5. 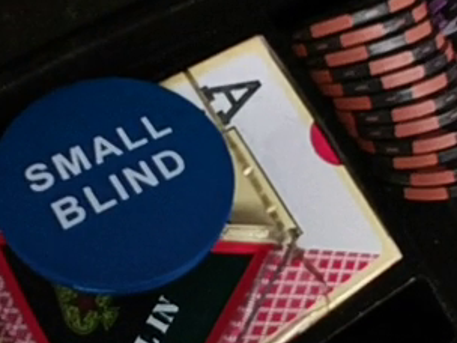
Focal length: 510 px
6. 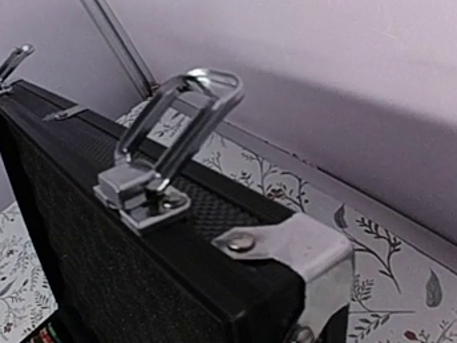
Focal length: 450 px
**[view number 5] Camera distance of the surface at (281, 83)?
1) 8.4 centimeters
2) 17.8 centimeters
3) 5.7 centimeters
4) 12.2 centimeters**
4

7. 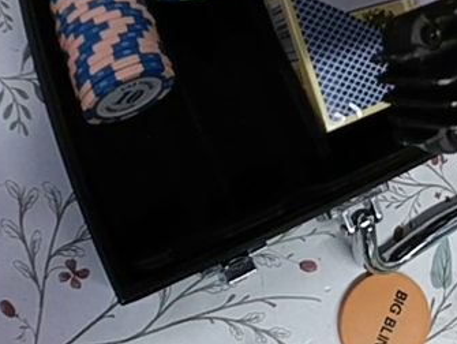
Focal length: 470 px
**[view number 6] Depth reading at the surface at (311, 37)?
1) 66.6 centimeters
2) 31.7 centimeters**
2

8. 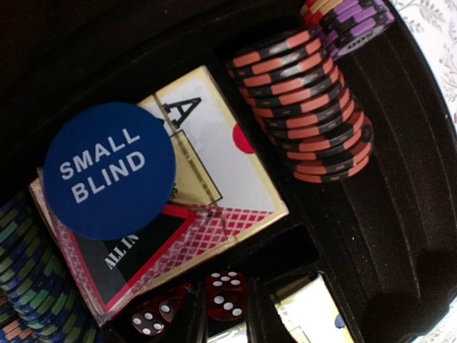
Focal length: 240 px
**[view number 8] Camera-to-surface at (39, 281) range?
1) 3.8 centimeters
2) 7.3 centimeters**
2

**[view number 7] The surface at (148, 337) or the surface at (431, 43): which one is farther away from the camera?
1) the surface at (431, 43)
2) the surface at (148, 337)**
2

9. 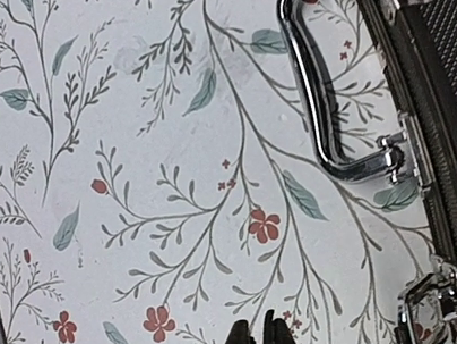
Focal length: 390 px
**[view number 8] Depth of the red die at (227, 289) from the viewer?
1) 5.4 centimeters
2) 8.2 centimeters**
2

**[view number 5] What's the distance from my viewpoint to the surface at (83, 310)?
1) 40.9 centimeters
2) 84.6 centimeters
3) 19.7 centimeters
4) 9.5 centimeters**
4

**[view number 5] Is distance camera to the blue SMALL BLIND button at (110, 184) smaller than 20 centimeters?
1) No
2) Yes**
2

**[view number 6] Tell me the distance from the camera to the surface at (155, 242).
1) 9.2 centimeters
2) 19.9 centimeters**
1

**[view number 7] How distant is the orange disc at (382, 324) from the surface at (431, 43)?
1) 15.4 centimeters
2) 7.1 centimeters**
1

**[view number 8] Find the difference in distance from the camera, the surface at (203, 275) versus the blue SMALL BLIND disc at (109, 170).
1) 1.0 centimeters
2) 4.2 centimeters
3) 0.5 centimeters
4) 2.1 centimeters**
4

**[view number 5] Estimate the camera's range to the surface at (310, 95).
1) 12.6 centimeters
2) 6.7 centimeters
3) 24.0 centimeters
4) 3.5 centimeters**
1

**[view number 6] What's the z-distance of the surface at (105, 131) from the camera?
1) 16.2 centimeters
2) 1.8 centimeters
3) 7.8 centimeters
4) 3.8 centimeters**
1

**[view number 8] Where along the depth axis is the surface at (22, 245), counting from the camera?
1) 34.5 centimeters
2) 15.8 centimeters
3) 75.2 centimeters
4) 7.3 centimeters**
4

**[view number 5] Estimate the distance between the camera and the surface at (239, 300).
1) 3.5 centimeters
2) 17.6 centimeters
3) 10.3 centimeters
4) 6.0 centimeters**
3

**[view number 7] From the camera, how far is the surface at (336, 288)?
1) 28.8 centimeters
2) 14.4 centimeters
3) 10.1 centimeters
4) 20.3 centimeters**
4

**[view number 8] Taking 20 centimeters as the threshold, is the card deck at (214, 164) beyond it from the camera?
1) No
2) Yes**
1

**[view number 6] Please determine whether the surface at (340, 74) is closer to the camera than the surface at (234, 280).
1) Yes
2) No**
2

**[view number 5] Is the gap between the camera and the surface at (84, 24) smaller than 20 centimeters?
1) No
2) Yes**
2

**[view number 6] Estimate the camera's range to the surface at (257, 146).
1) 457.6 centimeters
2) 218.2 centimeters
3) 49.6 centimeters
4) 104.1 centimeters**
3

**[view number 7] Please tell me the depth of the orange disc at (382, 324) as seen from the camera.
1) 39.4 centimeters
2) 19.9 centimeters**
2

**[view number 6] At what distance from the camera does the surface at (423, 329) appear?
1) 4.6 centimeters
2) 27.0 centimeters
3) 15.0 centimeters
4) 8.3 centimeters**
2

